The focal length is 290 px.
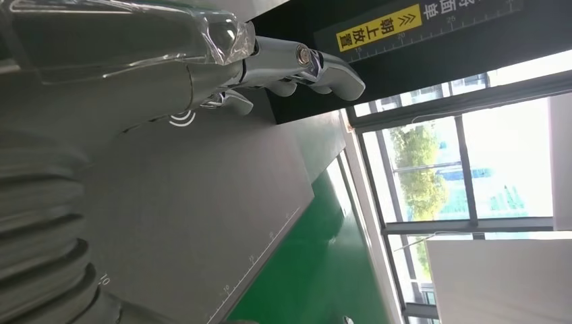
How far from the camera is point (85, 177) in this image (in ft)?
0.58

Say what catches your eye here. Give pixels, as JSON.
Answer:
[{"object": "yellow label", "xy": [378, 28]}]

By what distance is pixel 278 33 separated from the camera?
0.36 meters
